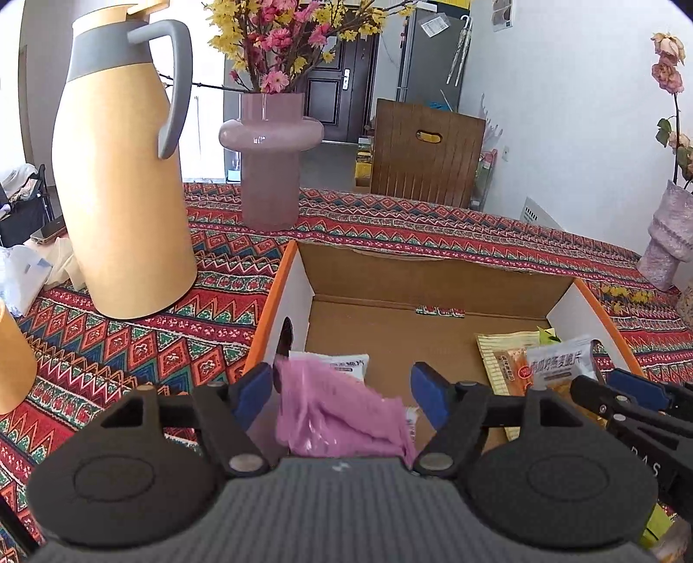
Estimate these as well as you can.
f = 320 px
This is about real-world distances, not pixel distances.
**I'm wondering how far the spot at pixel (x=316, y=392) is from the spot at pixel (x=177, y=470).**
3.2 inches

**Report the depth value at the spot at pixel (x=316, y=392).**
5.1 inches

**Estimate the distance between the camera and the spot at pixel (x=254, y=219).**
17.9 inches

